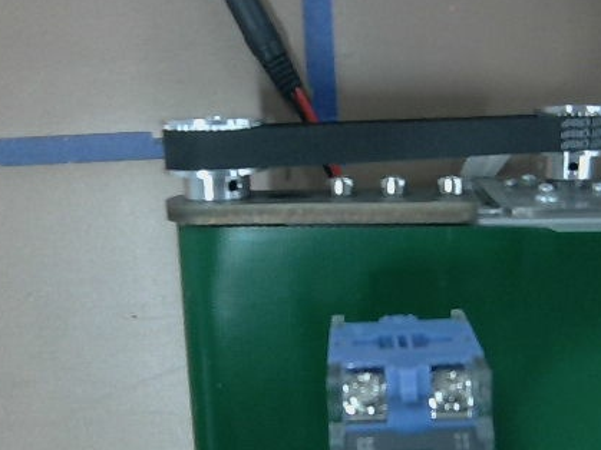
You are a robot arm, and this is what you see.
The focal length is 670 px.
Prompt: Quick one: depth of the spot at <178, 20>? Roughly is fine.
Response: 24cm

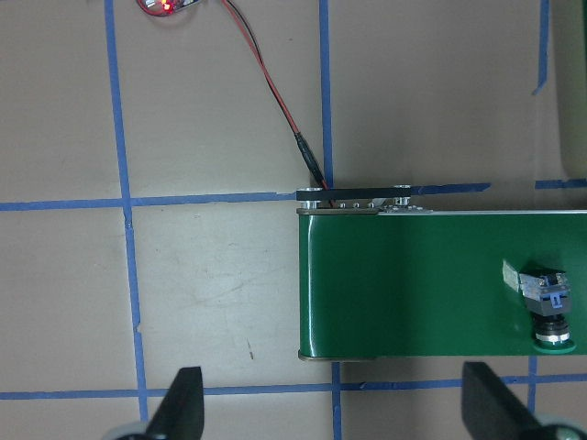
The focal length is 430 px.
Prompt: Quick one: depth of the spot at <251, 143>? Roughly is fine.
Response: 49cm

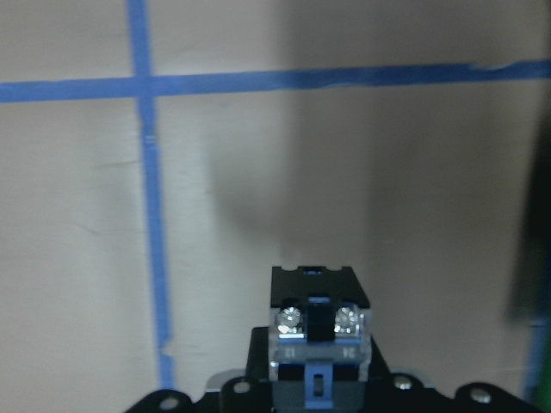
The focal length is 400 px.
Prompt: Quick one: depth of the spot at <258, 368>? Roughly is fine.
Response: 12cm

